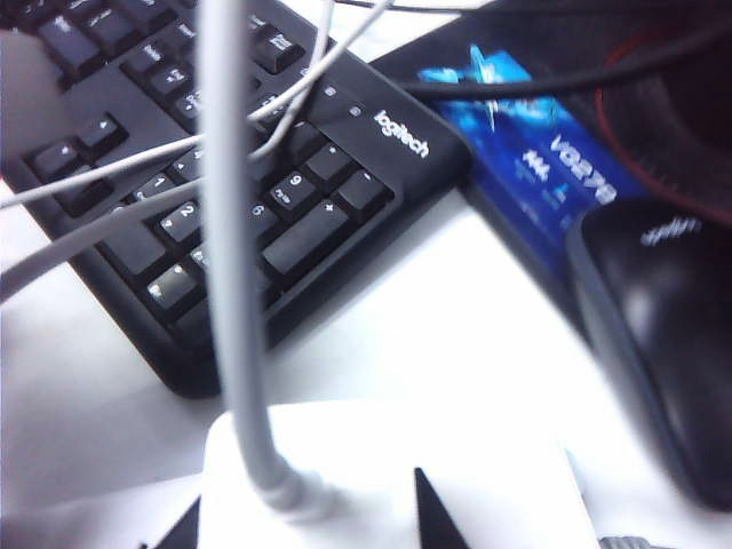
Give me the depth of the blue card at (538, 150). Tell me briefly. Answer: The distance between the lens and the blue card at (538, 150) is 23.3 centimetres.
Give me the depth of the black mouse at (663, 332). Tell me briefly. Answer: The distance between the lens and the black mouse at (663, 332) is 16.9 centimetres.
Give me the depth of the point at (339, 198). Tell me briefly. Answer: The distance between the lens and the point at (339, 198) is 20.8 centimetres.
